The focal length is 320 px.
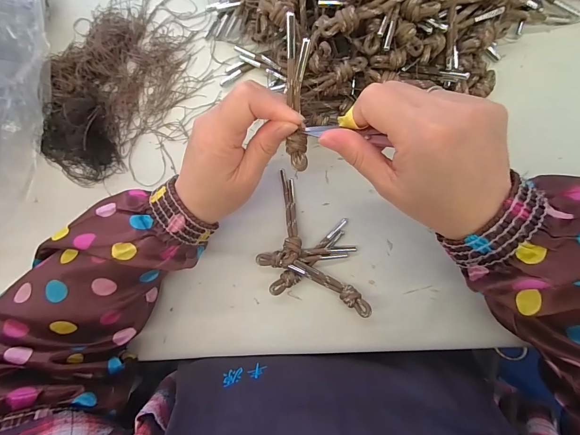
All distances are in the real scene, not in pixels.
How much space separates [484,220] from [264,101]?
0.148m

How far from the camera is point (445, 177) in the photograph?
0.169m

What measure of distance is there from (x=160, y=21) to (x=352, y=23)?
8.71 inches

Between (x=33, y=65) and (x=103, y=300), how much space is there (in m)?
0.243

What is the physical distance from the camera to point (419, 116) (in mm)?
165

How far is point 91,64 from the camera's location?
32.3 centimetres

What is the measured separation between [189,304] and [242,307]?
5.4 cm

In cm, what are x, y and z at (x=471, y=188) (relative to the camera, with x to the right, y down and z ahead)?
(10.1, -1.6, 17.6)

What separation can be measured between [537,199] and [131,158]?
1.136 ft

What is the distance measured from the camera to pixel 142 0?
338 mm

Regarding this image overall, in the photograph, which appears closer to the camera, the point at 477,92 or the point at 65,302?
the point at 65,302

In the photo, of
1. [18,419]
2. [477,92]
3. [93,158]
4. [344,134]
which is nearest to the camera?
[344,134]

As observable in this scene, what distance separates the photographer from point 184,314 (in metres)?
0.312

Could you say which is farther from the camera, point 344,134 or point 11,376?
point 11,376

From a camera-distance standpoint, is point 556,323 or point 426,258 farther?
point 426,258

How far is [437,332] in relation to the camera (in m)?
0.270

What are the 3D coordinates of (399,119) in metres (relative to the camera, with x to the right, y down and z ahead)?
(0.058, -0.052, 0.168)

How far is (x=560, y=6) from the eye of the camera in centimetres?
27.5

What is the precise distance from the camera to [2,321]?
24.7 centimetres

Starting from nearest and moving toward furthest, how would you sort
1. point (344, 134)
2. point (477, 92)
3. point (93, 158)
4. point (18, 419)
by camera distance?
point (344, 134), point (18, 419), point (477, 92), point (93, 158)

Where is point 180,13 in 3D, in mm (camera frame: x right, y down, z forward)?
(-115, -216, 333)

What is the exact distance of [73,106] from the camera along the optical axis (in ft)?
0.941

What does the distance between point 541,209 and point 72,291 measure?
1.074 ft
